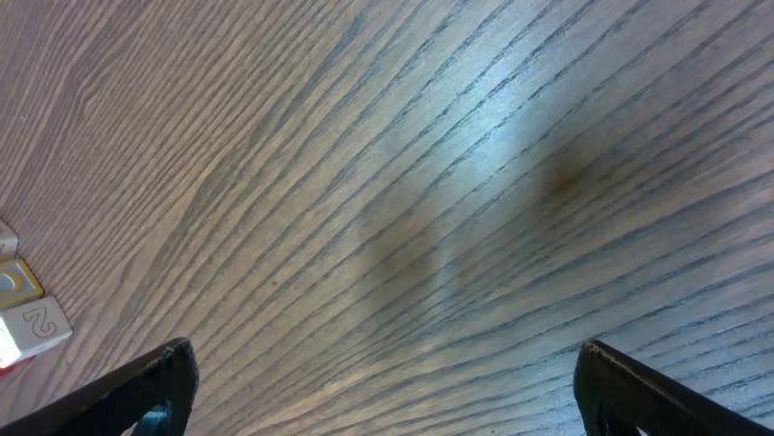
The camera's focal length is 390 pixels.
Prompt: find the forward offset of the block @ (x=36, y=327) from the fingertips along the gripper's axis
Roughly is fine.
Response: 12 cm or so.

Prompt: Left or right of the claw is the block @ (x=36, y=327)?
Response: The block @ (x=36, y=327)? left.

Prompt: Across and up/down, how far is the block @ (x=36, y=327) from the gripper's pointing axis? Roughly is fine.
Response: Shift 22 cm left and 10 cm down.

